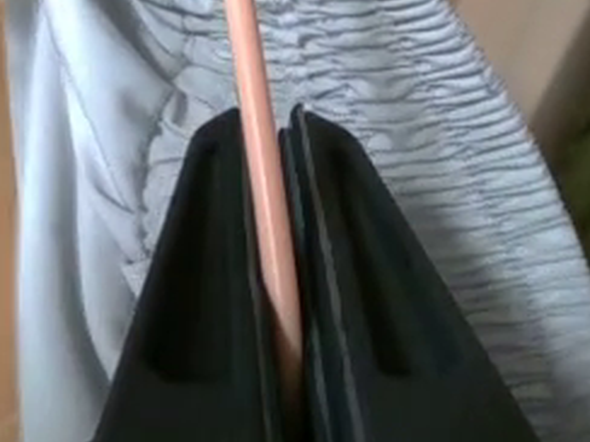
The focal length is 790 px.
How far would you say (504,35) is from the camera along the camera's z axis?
875 mm

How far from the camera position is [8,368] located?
1207 mm

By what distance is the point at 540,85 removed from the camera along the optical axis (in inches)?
30.66

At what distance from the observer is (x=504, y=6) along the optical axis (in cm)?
86.7

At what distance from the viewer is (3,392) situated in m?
1.180

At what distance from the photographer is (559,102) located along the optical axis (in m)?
0.801
